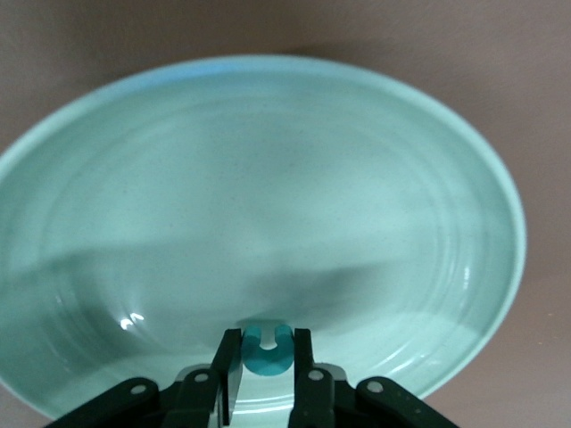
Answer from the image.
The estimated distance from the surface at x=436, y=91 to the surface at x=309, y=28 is 4.8 cm.
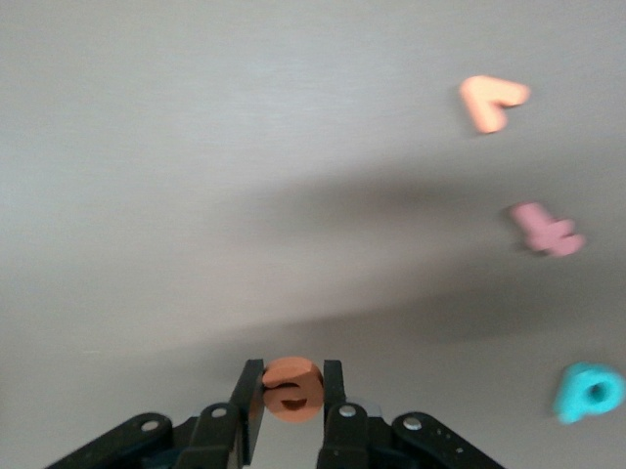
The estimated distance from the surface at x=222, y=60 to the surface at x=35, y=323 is 18.9 cm.
